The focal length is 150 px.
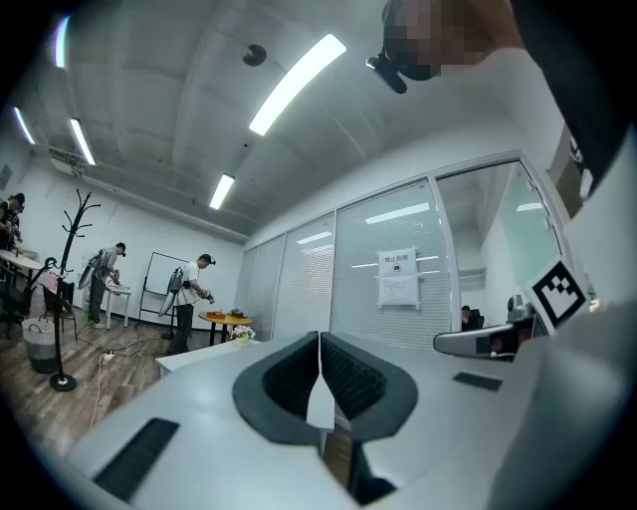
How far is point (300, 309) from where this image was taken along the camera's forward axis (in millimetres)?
1920

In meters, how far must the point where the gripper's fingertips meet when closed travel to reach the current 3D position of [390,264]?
1.287

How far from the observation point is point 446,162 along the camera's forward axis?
40.20 inches

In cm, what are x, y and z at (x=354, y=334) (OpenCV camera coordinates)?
(33.6, 71.0, 131.0)

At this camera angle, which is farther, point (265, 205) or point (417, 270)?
point (265, 205)

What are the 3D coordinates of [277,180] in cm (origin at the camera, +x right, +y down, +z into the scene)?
(-94.4, -176.3, 310.4)

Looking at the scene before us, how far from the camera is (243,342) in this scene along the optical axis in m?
1.188

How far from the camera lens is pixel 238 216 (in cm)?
429.2

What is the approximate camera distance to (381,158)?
1567mm

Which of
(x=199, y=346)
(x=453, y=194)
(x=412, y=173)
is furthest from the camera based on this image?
(x=199, y=346)

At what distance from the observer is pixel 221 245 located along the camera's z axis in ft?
13.068

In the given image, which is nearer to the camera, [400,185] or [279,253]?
[400,185]

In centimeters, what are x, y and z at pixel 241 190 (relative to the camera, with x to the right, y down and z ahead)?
(-200.1, -175.7, 343.1)

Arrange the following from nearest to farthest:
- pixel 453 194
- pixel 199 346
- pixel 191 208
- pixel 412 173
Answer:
1. pixel 453 194
2. pixel 412 173
3. pixel 199 346
4. pixel 191 208

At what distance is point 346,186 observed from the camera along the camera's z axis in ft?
6.124

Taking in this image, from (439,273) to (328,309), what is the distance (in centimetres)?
111.1

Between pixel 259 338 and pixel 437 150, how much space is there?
12.298ft

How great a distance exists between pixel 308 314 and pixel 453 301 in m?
1.500

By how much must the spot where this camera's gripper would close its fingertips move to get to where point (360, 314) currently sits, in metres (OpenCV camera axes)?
(0.381, 0.464, 1.217)

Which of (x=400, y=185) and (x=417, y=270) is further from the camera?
(x=400, y=185)

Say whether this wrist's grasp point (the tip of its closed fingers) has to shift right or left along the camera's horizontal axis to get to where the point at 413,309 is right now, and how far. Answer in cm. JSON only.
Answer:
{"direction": "right", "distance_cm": 72.7}

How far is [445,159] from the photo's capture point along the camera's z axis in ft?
3.377

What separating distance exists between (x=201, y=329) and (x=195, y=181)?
12.985 feet

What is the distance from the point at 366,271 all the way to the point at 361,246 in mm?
269

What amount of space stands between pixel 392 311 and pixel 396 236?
2.156ft

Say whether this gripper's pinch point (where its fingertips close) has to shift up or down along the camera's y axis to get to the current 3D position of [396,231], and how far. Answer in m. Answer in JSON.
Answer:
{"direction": "up", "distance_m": 0.304}

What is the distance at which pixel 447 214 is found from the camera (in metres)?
1.009
